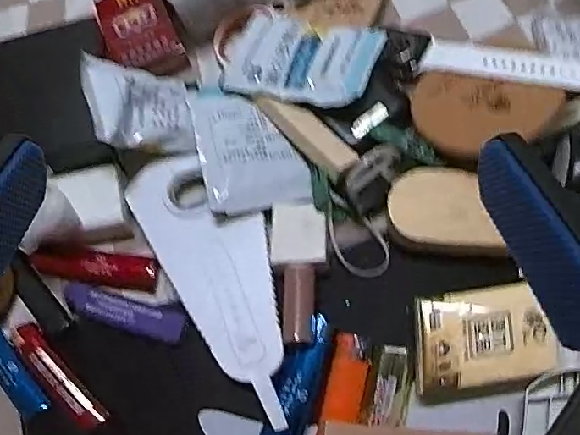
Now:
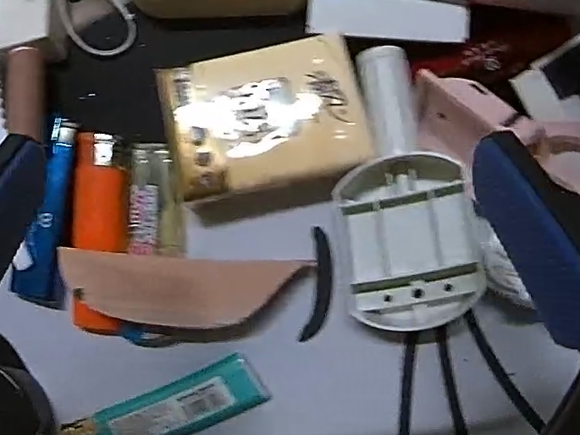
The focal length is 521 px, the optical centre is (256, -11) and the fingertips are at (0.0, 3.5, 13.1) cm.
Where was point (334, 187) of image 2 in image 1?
[527, 387]
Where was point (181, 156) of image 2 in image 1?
[428, 361]
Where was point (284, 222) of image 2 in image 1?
[481, 406]
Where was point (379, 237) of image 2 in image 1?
[546, 419]
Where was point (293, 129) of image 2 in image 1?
[509, 348]
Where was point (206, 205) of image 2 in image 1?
[434, 394]
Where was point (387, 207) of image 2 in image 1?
[557, 400]
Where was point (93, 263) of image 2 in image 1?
[350, 431]
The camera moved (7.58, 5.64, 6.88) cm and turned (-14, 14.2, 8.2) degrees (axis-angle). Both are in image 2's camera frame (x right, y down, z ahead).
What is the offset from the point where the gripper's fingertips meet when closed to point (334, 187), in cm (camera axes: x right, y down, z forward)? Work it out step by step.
In image 1: (527, 387)
Lens distortion: too large to triangulate
Depth ≈ 18.9 cm
Right of the camera ≈ 3.0 cm
Down from the camera ≈ 7.6 cm
From the fingertips = (right, down, depth) - fingertips = (3.0, 7.6, 18.9) - (0.0, 3.5, 13.1) = (3.0, 4.1, 5.8) cm
If I closed now, would that point be between the fingertips? no
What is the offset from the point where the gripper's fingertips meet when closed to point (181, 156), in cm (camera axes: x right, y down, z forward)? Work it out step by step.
In image 1: (428, 361)
Lens distortion: too large to triangulate
Depth ≈ 17.7 cm
Right of the camera ≈ -2.7 cm
Down from the camera ≈ 5.9 cm
From the fingertips = (right, down, depth) - fingertips = (-2.7, 5.9, 17.7) - (0.0, 3.5, 13.1) = (-2.7, 2.4, 4.6) cm
If I closed now, would that point be between the fingertips? no
